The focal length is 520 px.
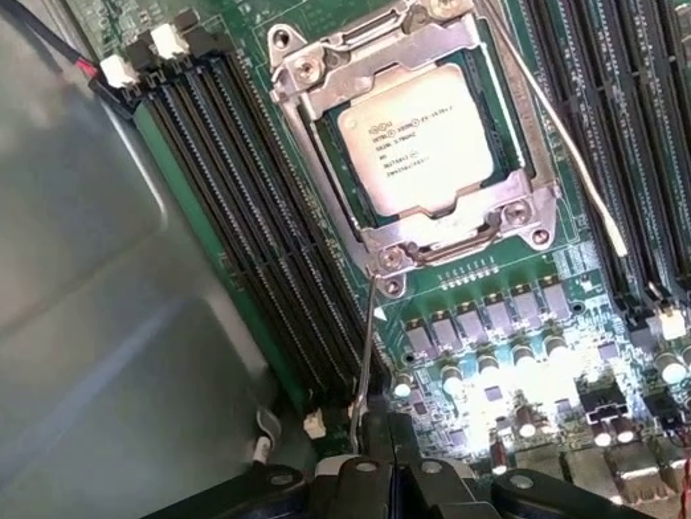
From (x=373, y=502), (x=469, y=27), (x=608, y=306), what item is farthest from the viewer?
(x=608, y=306)

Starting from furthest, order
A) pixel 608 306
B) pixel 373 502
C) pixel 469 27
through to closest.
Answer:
pixel 608 306 > pixel 469 27 > pixel 373 502

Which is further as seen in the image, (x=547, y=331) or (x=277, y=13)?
(x=547, y=331)

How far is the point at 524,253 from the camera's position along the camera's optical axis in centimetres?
18.6

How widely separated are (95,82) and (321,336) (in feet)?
0.396

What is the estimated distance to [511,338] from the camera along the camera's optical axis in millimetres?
197

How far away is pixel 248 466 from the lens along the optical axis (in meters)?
0.194

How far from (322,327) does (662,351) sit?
0.423ft

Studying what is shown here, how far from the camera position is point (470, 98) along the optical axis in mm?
163

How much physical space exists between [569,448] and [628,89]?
14.0 cm

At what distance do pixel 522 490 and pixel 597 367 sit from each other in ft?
0.389

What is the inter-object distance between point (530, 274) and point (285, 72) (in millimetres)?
110

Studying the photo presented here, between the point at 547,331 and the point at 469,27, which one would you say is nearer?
the point at 469,27

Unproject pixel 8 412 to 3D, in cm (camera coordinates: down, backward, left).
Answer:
(3.4, -11.3, 7.5)

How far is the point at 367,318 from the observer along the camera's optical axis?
202 millimetres

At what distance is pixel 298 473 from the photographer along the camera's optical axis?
0.338ft

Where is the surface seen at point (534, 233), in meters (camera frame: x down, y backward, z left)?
(-0.009, -0.183, -0.066)

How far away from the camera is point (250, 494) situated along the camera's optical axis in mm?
94

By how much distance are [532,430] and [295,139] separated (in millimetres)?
145

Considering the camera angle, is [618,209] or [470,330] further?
[470,330]

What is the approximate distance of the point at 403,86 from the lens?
0.165 m

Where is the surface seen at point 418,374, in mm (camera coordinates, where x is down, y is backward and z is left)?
(47, -211, -30)

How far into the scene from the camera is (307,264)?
20.1 centimetres
